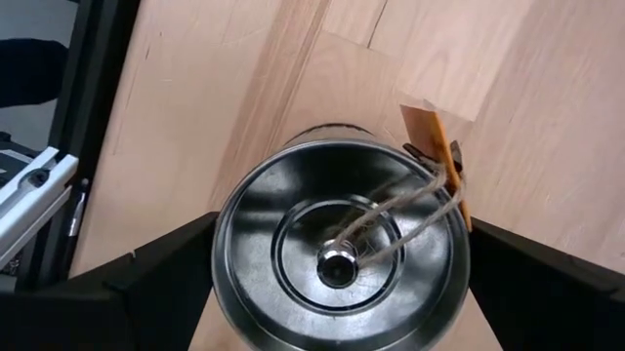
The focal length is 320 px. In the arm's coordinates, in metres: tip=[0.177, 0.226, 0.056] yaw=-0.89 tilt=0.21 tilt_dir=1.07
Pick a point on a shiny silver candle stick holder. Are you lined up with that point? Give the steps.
Shiny silver candle stick holder: at (341, 257)
Where the gripper would land: (342, 229)
Error right in the picture ≈ -0.002 m
Error up in the picture ≈ 0.001 m
Picture right, in the arm's axes = (cos(yaw), sin(yaw)) = (cos(-0.89), sin(-0.89)) = (0.629, -0.777)
Picture up, in the arm's axes = (-sin(yaw), cos(yaw)) = (0.777, 0.629)
Move = error right * picture right + error up * picture up = -0.002 * (0.629, -0.777) + 0.001 * (0.777, 0.629) = (0.000, 0.002) m
New position = tip + move = (0.177, 0.226) + (0.000, 0.002) = (0.177, 0.228) m
Length of the move = sqrt(0.000^2 + 0.002^2) = 0.002 m
Lined up (within 0.02 m)? 0.002 < 0.02, so yes
